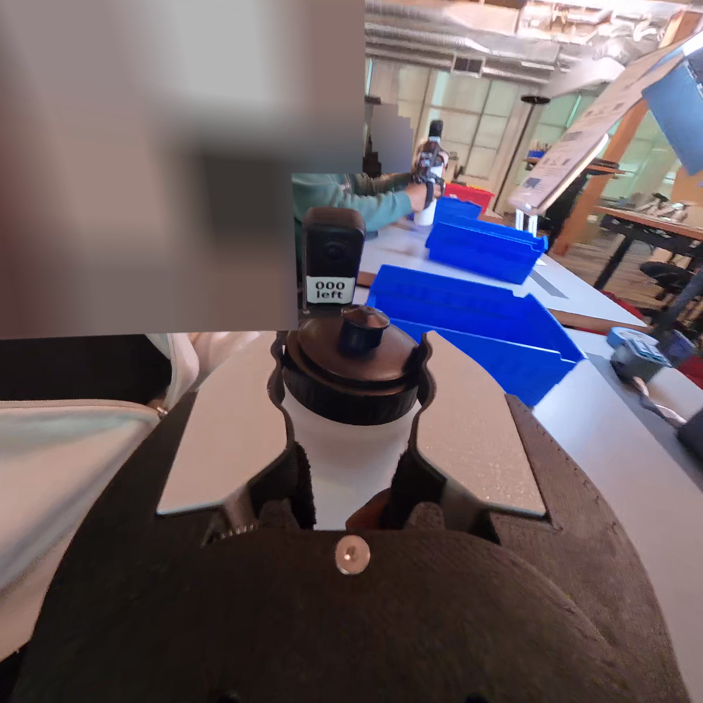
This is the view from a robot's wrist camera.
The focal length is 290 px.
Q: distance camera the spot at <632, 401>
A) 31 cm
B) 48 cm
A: B
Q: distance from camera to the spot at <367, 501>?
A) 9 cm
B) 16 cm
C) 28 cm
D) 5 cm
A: C
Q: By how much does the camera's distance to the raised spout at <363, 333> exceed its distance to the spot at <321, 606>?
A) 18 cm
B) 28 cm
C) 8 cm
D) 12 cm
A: C
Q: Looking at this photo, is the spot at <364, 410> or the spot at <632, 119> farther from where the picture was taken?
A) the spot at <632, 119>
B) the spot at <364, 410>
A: A
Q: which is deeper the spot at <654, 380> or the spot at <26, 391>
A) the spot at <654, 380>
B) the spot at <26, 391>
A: A
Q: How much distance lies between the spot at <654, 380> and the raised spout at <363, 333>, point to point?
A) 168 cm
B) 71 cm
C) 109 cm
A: B
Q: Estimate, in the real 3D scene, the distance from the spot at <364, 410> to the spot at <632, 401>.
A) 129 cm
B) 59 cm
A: B
